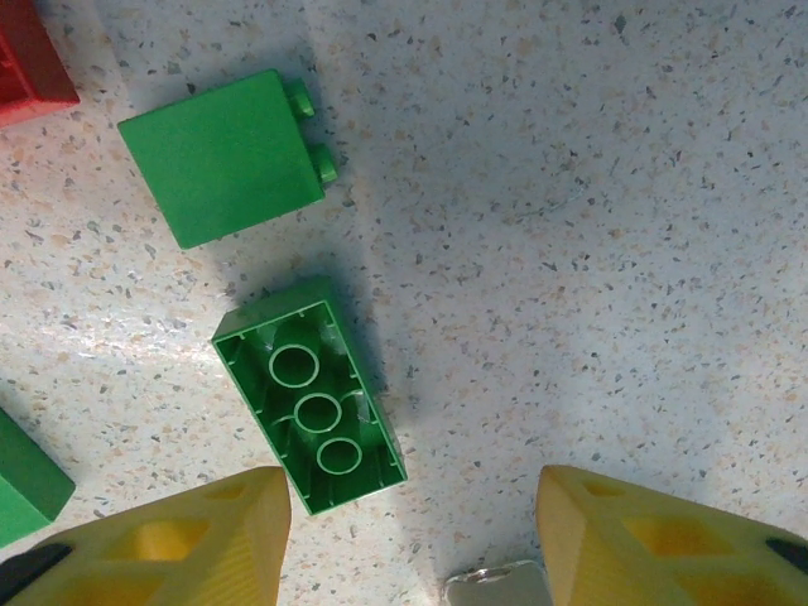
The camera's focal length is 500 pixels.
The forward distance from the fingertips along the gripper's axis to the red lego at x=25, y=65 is 4.2 centimetres.
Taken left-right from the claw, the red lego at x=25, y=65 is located 7.8 centimetres to the left.
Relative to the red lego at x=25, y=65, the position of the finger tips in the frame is lower.
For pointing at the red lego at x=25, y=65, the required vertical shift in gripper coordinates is up.
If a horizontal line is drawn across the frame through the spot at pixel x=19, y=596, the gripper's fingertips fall above it.
